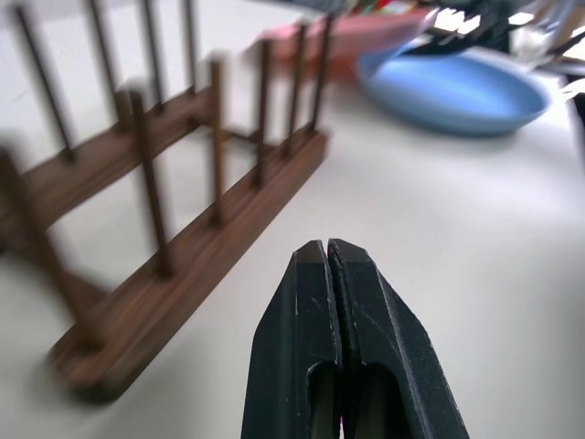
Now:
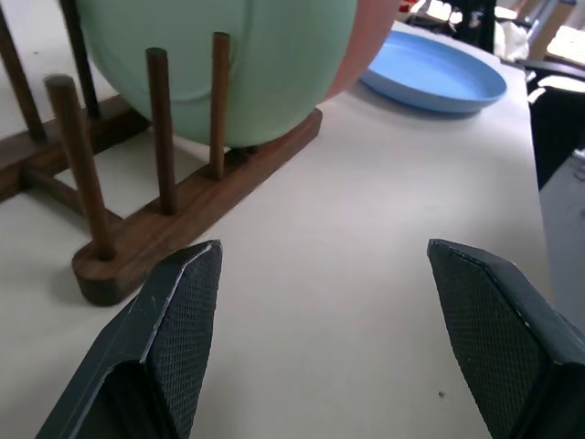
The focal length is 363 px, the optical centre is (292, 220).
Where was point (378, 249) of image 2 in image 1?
[419, 311]
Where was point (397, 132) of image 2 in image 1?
[425, 157]
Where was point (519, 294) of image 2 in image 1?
on the gripper
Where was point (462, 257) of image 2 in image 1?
on the gripper
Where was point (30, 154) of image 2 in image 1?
[0, 215]
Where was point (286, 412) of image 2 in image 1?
out of view
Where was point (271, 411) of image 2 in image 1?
out of view
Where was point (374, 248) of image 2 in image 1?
[414, 310]
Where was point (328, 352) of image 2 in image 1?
out of view
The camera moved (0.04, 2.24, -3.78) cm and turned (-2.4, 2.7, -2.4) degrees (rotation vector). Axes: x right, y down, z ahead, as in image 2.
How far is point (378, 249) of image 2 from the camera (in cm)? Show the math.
Same point in image 1: (419, 311)
Lens distortion: small
With the camera's turn undone = (419, 311) rotated by (2.4, -2.7, 2.4) degrees = (395, 299)
Disparity in y = 299 - 249 = 50 px
Pixels from centre = 299 - 220 = 79 px
Depth = (focal length * move down - pixels from centre * move ahead) / disparity = (363 * 2.24 - 79 * (-3.78)) / 50 = (813.12 - (-298.62)) / 50 = 1111.74 / 50 = 22.2 cm
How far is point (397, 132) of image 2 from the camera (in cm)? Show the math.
Same point in image 1: (425, 157)
Lens distortion: small
With the camera's turn undone = (425, 157) rotated by (2.4, -2.7, 2.4) degrees = (410, 148)
Disparity in y = 148 - 132 = 16 px
Pixels from centre = 148 - 220 = -72 px
Depth = (focal length * move down - pixels from centre * move ahead) / disparity = (363 * 2.24 - (-72) * (-3.78)) / 16 = (813.12 - 272.16) / 16 = 540.96 / 16 = 33.8 cm
